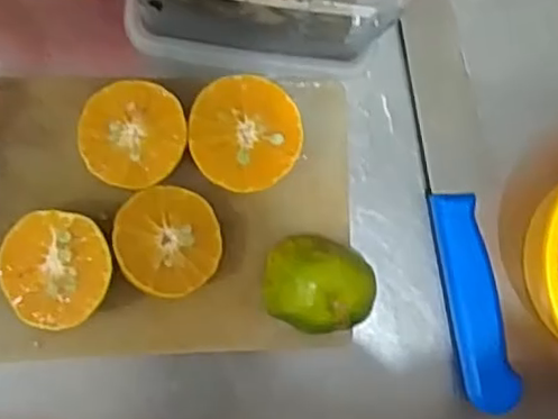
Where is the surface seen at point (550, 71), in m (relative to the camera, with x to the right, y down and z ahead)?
(0.164, -0.083, 0.416)

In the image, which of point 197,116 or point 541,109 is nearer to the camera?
point 197,116

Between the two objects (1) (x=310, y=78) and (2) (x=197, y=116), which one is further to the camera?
(1) (x=310, y=78)

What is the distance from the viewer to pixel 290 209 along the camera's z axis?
0.397 meters

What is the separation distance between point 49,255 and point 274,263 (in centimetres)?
11.1

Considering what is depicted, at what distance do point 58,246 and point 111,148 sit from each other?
54 millimetres

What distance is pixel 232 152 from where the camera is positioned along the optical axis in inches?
14.04

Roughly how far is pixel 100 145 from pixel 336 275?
0.448 ft

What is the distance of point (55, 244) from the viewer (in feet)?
1.143

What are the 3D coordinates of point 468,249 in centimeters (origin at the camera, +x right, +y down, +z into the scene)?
(10.5, 2.2, 38.9)

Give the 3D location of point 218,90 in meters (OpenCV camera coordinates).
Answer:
(-0.031, -0.061, 0.356)

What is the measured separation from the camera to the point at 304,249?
0.368 meters

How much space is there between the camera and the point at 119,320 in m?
0.375

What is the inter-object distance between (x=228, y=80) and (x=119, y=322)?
5.49 inches

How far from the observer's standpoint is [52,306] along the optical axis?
34.4 centimetres

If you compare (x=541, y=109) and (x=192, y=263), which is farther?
(x=541, y=109)

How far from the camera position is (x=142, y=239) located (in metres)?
0.349

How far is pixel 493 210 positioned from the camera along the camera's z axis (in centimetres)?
40.8

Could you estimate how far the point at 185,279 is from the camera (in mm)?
353

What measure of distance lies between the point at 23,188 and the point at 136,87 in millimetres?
82

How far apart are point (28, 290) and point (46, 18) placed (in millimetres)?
147
